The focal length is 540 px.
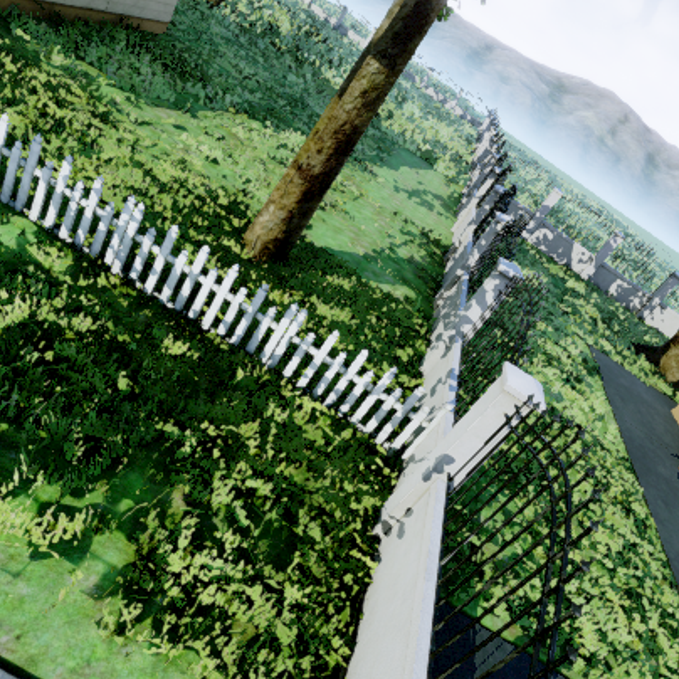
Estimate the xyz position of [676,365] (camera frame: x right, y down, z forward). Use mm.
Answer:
(11485, 873, 17564)

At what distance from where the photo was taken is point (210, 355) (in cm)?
652

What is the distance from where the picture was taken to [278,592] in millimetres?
4977

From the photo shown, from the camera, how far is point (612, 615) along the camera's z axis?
22.8 feet

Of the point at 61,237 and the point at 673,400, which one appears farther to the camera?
the point at 673,400

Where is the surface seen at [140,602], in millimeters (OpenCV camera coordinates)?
(-1555, 2071, 4423)

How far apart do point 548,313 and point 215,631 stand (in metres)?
14.7

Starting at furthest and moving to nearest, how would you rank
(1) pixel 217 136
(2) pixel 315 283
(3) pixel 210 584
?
(1) pixel 217 136 > (2) pixel 315 283 > (3) pixel 210 584

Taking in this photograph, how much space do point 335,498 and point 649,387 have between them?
14144mm

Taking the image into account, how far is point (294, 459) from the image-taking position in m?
6.12

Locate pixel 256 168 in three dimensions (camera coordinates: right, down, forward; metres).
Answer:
(-1.79, -3.75, 11.85)

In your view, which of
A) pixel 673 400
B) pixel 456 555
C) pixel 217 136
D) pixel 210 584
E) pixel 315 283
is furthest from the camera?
pixel 673 400

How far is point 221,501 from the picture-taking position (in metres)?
5.48

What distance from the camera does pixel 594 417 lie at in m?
11.9

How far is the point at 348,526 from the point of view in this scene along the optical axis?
19.0 ft

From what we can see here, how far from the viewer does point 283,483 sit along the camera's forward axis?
5.81m

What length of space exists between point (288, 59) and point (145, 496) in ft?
72.2

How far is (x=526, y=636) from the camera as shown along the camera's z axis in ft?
20.2

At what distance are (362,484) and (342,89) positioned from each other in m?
5.40

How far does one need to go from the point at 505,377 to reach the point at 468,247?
8316 millimetres

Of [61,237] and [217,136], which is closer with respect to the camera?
[61,237]

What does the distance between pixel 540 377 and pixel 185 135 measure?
9222 millimetres

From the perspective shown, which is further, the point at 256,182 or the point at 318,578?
the point at 256,182
